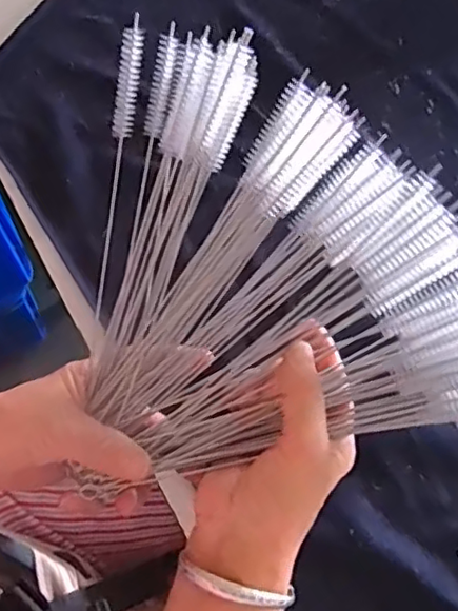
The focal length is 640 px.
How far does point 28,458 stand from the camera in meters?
0.35

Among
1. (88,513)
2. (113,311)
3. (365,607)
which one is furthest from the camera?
(88,513)

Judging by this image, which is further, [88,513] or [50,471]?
[88,513]

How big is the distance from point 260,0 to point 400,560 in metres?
0.47

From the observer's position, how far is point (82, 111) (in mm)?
517

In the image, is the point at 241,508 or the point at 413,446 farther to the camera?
the point at 413,446

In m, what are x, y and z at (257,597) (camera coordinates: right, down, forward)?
(0.013, 0.141, 0.308)

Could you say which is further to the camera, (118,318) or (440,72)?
(440,72)

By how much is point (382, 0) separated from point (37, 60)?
31.4cm

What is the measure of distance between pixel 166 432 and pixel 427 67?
0.41m

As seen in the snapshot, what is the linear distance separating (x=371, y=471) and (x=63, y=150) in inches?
13.36

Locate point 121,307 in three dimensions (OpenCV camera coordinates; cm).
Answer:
(-6.1, 0.1, 35.7)

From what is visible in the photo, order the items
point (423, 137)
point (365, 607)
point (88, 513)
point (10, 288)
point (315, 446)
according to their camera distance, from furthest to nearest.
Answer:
point (10, 288), point (423, 137), point (88, 513), point (365, 607), point (315, 446)

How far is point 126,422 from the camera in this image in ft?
1.18

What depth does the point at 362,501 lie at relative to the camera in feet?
1.46

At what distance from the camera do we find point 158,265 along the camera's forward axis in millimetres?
355

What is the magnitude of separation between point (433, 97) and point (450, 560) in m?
0.37

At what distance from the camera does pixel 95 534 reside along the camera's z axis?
487 mm

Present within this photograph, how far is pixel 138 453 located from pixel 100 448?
0.02 metres

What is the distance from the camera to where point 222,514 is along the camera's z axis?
324 millimetres

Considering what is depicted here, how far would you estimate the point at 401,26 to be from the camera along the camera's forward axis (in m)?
0.58

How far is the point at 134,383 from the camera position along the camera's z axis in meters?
0.36

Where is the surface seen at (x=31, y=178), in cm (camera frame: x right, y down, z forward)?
(-15.9, -10.1, 50.4)
